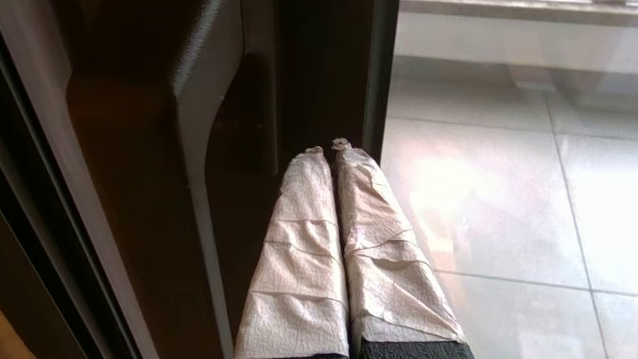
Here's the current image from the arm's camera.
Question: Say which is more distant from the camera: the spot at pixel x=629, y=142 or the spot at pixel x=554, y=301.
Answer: spot at pixel x=629, y=142

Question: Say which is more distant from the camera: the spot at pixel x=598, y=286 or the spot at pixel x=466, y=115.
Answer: spot at pixel x=466, y=115

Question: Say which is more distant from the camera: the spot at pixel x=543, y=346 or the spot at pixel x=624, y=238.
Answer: spot at pixel x=624, y=238

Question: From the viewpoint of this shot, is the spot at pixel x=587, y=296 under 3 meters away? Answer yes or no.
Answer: yes

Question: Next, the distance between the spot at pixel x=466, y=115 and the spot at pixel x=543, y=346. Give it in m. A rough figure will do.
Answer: 0.8

